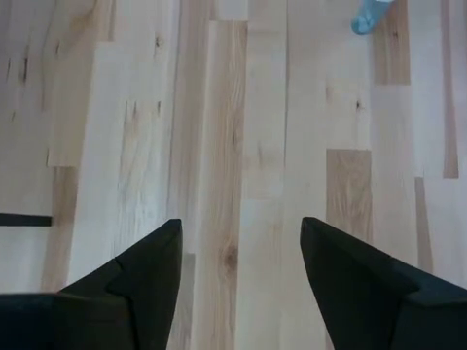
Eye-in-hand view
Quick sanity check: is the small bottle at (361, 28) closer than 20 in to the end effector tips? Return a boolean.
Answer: true
